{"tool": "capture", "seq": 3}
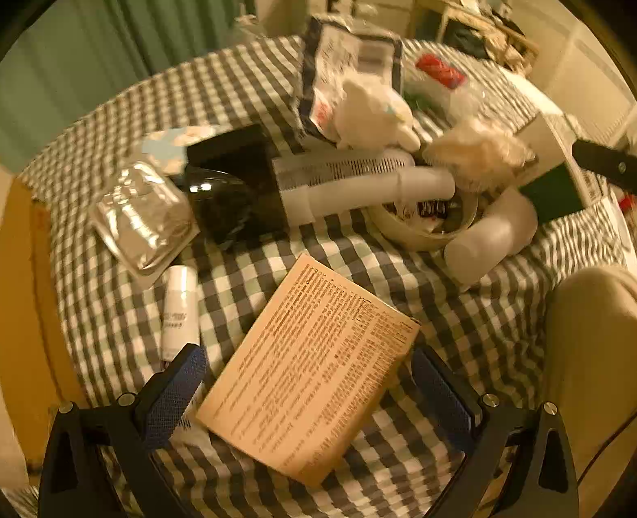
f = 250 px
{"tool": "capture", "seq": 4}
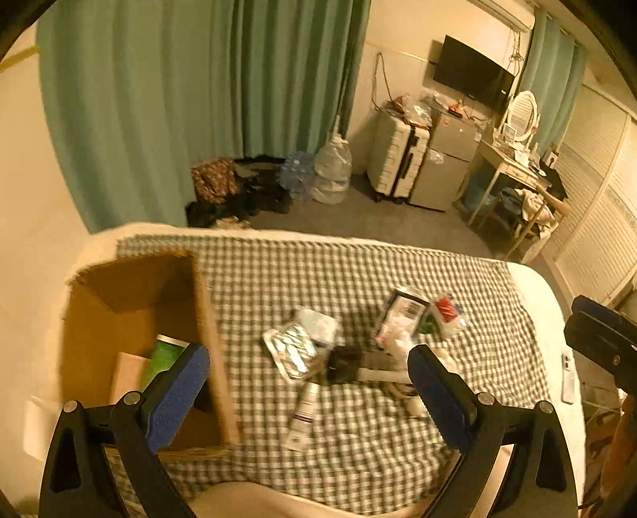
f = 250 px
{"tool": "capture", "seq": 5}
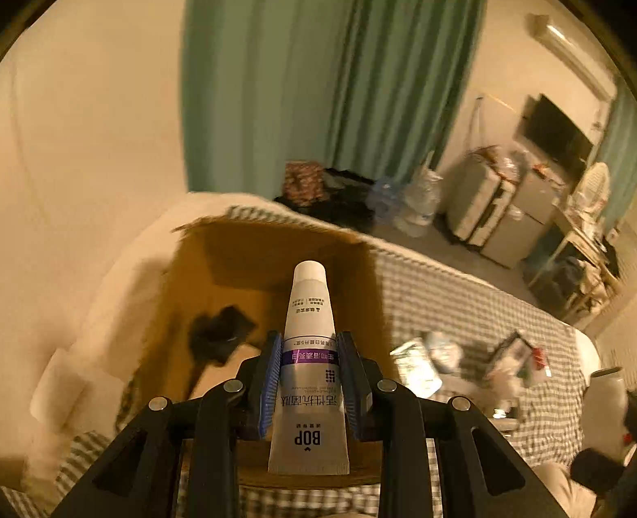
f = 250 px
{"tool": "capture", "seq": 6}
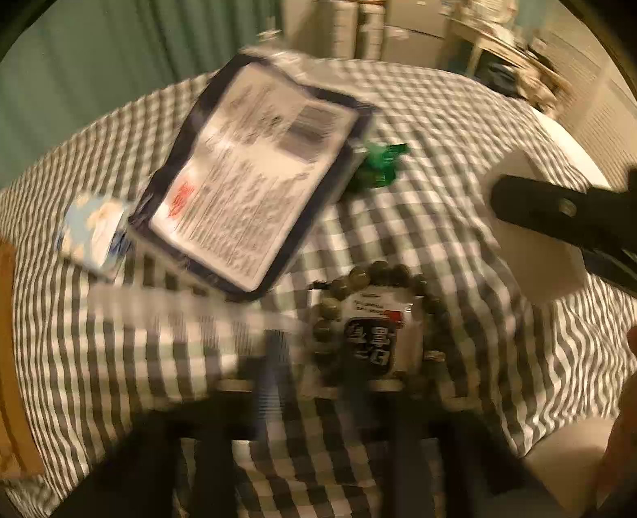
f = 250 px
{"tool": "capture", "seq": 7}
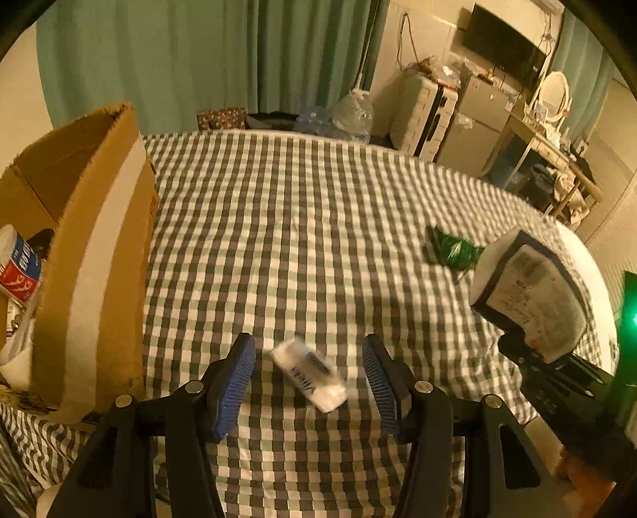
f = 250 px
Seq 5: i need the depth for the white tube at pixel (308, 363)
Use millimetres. 104 millimetres.
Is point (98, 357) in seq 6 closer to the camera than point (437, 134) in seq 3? Yes.
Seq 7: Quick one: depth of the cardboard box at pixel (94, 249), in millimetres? 108 millimetres.
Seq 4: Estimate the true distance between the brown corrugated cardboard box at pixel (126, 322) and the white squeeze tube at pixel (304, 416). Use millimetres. 354 millimetres.
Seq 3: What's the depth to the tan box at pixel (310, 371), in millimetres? 104 millimetres.
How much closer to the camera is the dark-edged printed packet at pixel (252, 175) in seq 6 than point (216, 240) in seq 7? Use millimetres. 140 millimetres.
